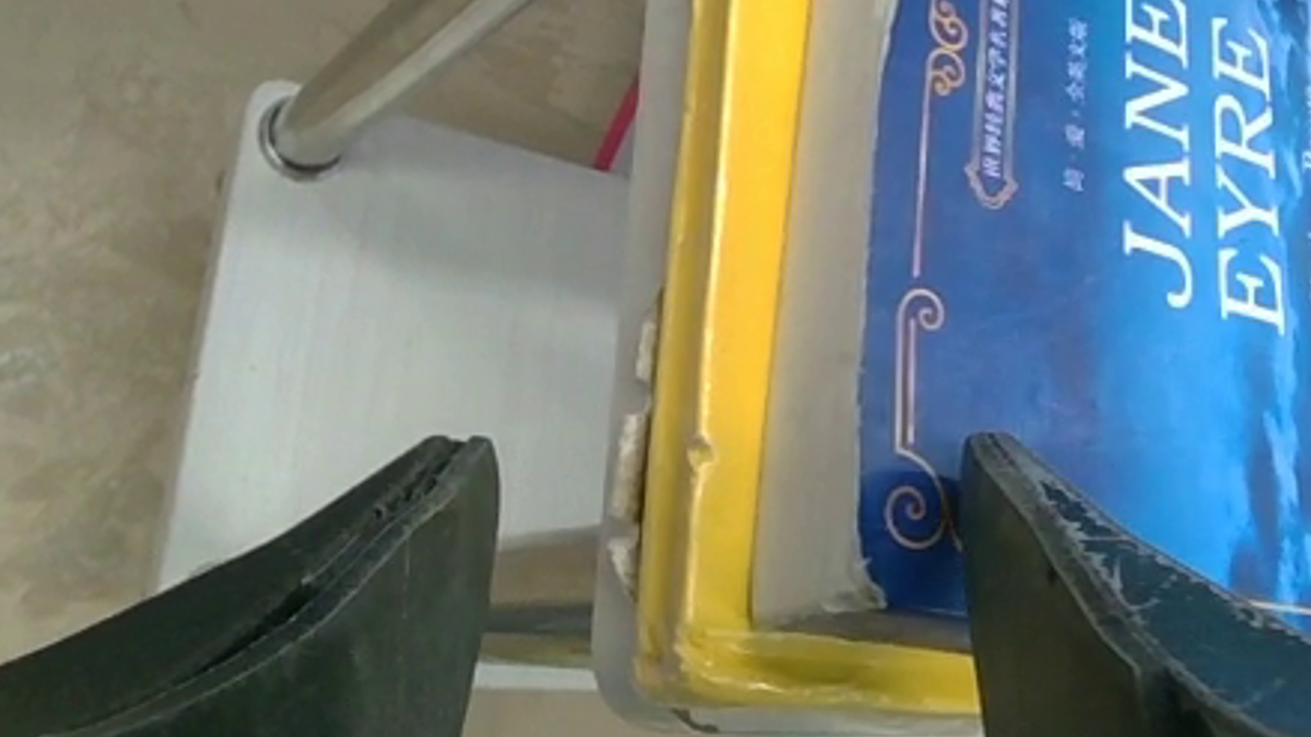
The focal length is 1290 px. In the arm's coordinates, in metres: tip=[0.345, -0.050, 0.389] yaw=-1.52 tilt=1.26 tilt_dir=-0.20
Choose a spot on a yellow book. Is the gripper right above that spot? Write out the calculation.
Yellow book: at (706, 663)
Where the gripper would land: (643, 481)
Offset right in the image ≈ 0.009 m
Offset up in the image ≈ -0.021 m
Image right, in the arm's axes = (cos(yaw), sin(yaw)) = (cos(-1.52), sin(-1.52)) = (0.051, -0.999)
Image up, in the arm's axes = (-sin(yaw), cos(yaw)) = (0.999, 0.051)
Move = offset right × image right + offset up × image up = 0.009 × (0.051, -0.999) + (-0.021) × (0.999, 0.051) = (-0.021, -0.010) m
Target = tip + move = (0.345, -0.050) + (-0.021, -0.010) = (0.324, -0.060) m
Length of the move = √((-0.021)² + (-0.010)²) = 0.023 m
Lined up (within 0.02 m)? 0.023 ≥ 0.02, so no
